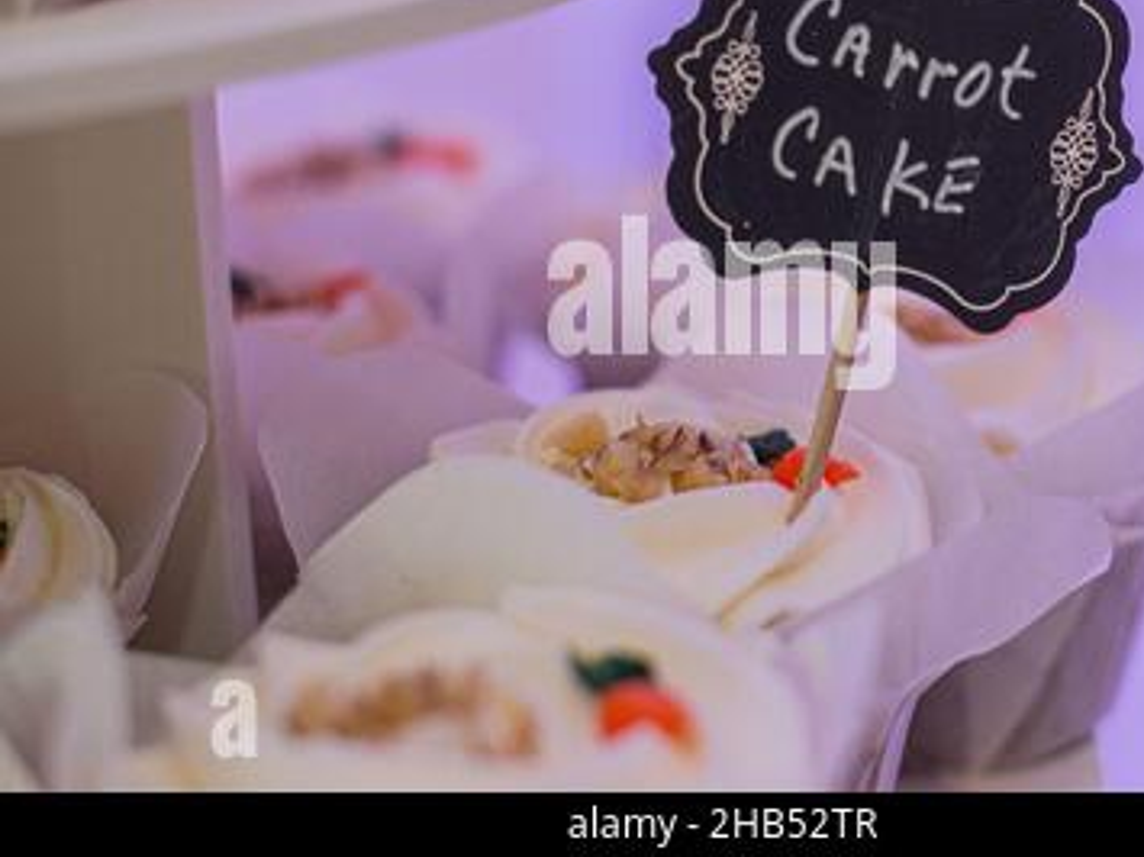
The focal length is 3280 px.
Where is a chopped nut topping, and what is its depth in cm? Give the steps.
Pixel: (420, 703)
Endpoints: (294, 703), (536, 723)
Size in pixels = √((536 − 294)² + (723 − 703)²) = 243 px
Real size ≈ 2.8 cm
Distance = focal length × real size ÷ size in pixels = 3280 × 2.8 ÷ 243 = 37.8 cm
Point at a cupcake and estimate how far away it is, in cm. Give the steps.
Pixel: (504, 707)
Endpoints: (169, 720), (794, 694)
Size in pixels = √((794 − 169)² + (720 − 694)²) = 626 px
Real size ≈ 7.2 cm
Distance = focal length × real size ÷ size in pixels = 3280 × 7.2 ÷ 626 = 37.7 cm
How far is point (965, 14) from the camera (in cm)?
42.9
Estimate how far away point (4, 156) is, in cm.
46.6
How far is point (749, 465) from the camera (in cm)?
45.8
